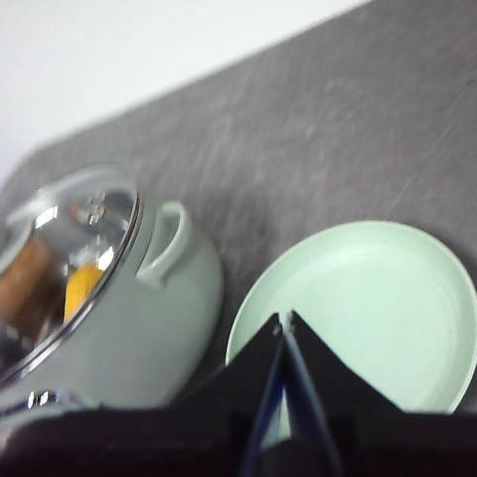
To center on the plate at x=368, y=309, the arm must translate right.
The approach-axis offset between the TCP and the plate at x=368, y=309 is 20 centimeters.
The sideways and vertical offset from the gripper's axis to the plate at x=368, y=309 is 7 centimeters right and 11 centimeters down.
